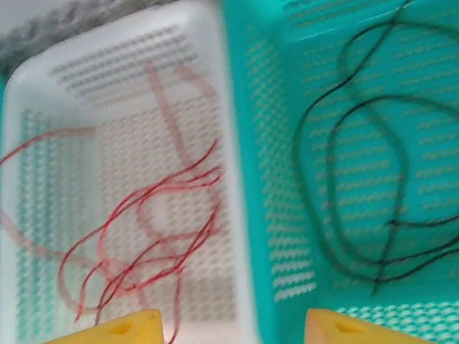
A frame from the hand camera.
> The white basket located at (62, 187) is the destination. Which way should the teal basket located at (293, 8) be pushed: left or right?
left
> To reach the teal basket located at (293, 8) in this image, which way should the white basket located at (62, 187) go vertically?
up
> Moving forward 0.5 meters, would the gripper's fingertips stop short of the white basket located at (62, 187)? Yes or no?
No
